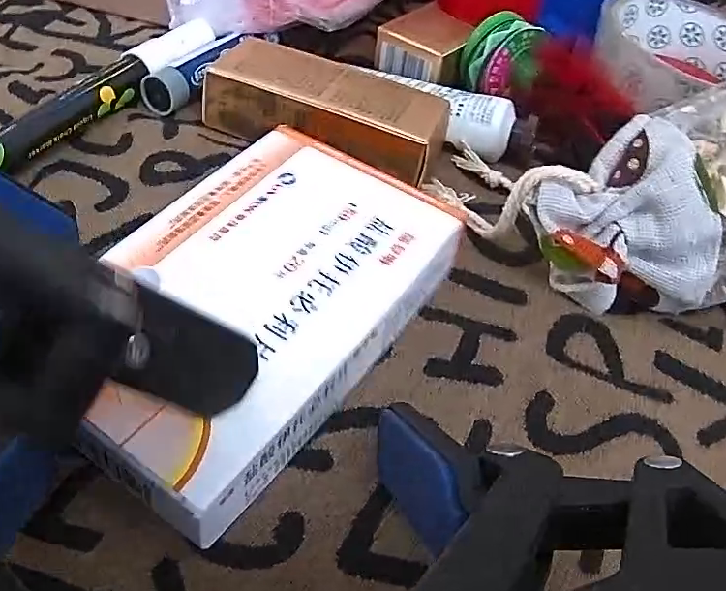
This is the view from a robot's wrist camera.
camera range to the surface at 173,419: 14.4 centimetres
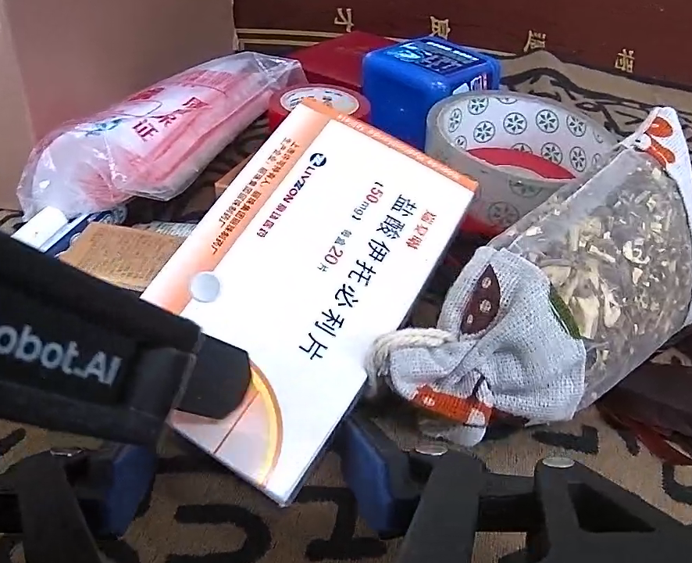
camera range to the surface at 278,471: 14.2 centimetres
